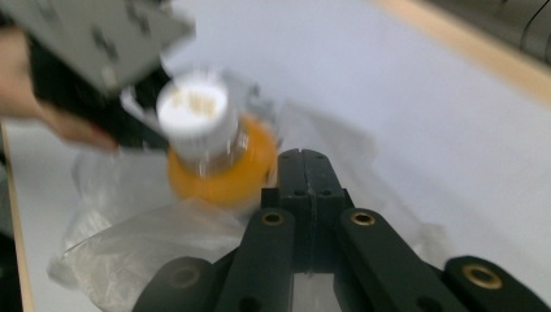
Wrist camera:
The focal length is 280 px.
Q: What's the 3D distance point <521, 66> to point <30, 21>? Report lengths in cm.
A: 40.1 centimetres
Q: Looking at this photo, what's the depth of point <30, 181>? Report lengths in cm.
A: 28.6 centimetres
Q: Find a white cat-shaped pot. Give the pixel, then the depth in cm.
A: Can't see any white cat-shaped pot
